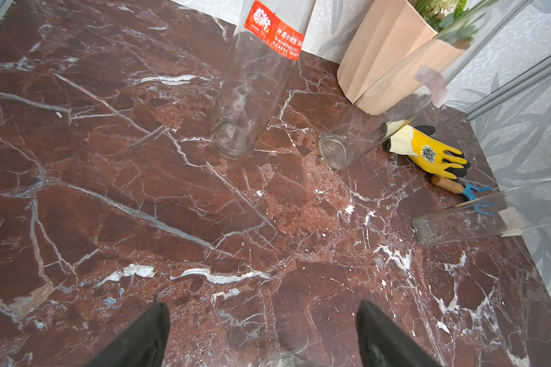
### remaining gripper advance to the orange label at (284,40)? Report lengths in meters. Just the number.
0.156

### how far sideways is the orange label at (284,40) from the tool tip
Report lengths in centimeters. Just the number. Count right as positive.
2.0

